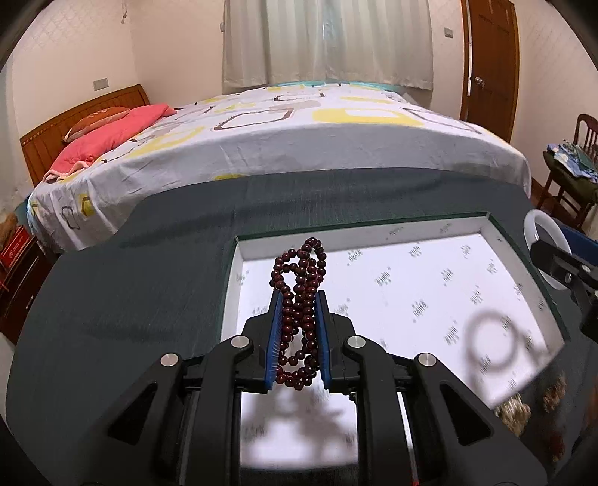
I'm wondering how far the spot at pixel [304, 320] is from the spot at pixel [247, 109]. Report lengths in centimetres. Just the number. 83.9
When you look at this photo, can you tell me which of the two, the spot at pixel [252, 69] or the spot at pixel [375, 177], is positioned farther away from the camera that took it? spot at pixel [252, 69]
Range to the spot at pixel [247, 109]? Report lengths in centimetres. Just the number. 73.7
Which is farther away in this picture, the spot at pixel [126, 350] or the spot at pixel [354, 182]? spot at pixel [354, 182]
